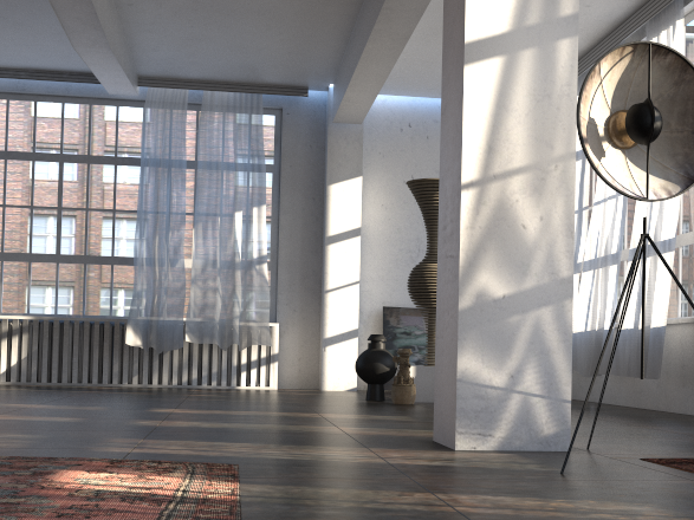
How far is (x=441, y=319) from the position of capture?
18.2ft

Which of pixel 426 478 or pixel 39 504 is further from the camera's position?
pixel 426 478

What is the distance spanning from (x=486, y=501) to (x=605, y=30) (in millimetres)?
8831

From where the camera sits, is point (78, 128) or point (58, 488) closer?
point (58, 488)

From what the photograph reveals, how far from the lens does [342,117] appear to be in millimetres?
13388

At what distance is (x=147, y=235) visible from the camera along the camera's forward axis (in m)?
13.7

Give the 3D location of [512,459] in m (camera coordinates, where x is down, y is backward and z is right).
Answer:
(0.90, -4.66, 0.75)

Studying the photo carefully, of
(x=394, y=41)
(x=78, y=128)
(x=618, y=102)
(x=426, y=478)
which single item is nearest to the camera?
(x=426, y=478)

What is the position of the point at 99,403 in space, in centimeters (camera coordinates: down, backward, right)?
(122, -890, -209)

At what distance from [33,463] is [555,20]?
3.27 metres

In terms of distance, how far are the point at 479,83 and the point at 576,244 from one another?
7.05 m

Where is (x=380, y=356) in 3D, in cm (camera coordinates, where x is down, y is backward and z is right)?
(99, -1075, 34)

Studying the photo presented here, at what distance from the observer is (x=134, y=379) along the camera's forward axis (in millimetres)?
13310

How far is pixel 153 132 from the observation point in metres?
13.7

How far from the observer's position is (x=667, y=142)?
194 inches

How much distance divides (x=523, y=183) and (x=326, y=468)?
6.22 feet

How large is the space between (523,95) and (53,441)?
9.42 feet

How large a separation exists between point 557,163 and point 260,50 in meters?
7.63

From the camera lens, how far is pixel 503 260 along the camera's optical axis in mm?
5172

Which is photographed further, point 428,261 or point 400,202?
point 400,202

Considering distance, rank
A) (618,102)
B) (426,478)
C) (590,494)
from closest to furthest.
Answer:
(590,494) < (426,478) < (618,102)

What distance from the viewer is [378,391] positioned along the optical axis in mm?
10807

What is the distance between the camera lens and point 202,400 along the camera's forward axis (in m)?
10.0
